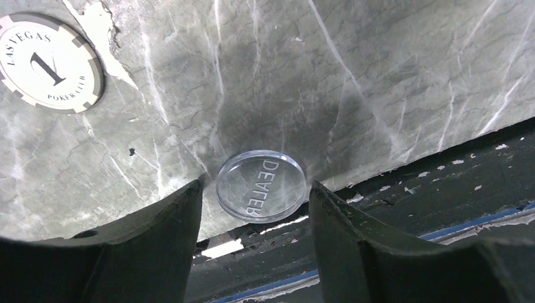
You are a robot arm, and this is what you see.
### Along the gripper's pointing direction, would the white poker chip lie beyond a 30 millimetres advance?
nope

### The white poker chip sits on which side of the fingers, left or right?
left

